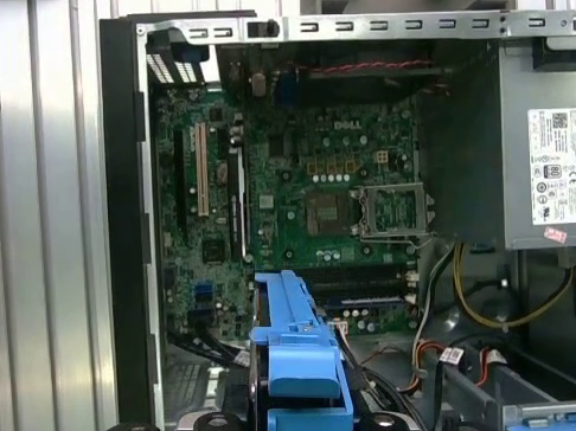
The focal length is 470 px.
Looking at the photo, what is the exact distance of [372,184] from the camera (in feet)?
1.493

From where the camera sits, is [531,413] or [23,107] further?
[23,107]

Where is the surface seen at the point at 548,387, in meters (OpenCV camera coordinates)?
(0.199, 0.132, 0.369)

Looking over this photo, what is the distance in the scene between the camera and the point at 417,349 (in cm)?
44.7

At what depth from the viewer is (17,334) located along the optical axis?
44.5 centimetres

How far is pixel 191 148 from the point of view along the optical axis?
43.6 centimetres

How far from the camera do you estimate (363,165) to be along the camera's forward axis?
454 mm

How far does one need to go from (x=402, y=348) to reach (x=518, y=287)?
0.133 meters

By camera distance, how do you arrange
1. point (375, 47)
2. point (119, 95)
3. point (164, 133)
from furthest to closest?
point (164, 133) → point (375, 47) → point (119, 95)

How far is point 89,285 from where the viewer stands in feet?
1.478

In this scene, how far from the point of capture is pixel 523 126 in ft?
1.053

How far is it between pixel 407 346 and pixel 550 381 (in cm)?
12.8

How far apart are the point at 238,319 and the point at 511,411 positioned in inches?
9.23

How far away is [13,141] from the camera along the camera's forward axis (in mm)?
441

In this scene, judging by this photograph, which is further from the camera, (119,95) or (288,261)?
(288,261)

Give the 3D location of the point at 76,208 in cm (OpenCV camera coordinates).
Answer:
(-20.7, -0.6, 44.8)

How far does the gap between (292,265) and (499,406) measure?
0.669 feet

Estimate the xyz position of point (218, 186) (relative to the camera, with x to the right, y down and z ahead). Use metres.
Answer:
(-0.066, -0.027, 0.440)

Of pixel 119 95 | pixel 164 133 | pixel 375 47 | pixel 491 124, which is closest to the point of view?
pixel 119 95

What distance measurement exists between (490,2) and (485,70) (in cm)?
14.6

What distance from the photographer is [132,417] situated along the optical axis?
285 mm

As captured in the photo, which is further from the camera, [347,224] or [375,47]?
[347,224]
